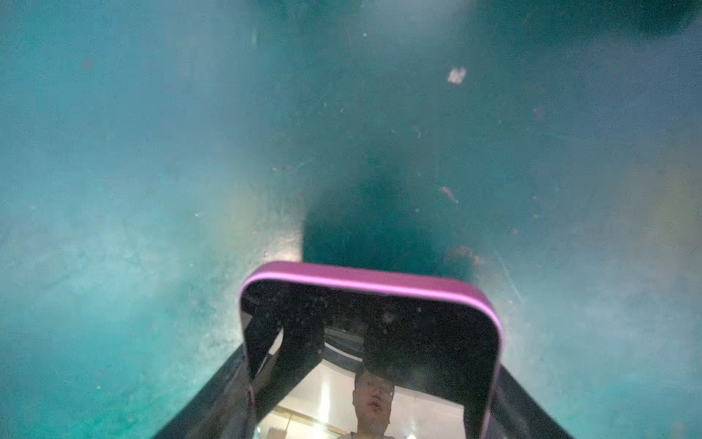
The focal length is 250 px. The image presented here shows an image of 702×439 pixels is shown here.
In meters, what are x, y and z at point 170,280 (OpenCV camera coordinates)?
(-0.080, 0.032, 0.108)

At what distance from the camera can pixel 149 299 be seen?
0.111 meters

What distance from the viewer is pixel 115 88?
0.330ft

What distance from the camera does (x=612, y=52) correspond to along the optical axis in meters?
0.081

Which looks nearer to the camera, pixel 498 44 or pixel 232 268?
pixel 498 44

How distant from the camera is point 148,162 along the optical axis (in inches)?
4.04

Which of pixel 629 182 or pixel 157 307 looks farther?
pixel 157 307

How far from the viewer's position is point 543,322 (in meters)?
0.093

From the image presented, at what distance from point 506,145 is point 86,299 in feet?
0.624

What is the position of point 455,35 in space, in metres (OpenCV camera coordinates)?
(0.036, -0.054, 0.085)

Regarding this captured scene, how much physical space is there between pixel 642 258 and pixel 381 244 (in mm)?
92

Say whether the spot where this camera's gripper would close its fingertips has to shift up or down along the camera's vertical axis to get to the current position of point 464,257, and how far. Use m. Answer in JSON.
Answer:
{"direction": "up", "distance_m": 0.031}

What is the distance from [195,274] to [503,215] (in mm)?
127

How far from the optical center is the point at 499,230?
91mm

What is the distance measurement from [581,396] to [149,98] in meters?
0.202

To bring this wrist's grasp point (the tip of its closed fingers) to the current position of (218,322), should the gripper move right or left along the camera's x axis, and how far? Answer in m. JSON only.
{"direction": "left", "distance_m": 0.058}

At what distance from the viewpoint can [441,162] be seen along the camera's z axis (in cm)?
9.0

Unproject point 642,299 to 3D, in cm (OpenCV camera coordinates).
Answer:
(10.4, 3.3, 8.9)

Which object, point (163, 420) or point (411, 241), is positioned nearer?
point (411, 241)

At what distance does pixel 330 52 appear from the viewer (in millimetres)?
90

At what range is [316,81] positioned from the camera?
0.302 ft

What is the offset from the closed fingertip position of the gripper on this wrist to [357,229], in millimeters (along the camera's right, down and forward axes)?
(3, -41, 2)

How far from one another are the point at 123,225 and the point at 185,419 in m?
0.087

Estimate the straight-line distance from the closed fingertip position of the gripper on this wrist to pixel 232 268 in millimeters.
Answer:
56

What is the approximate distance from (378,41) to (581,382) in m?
0.142
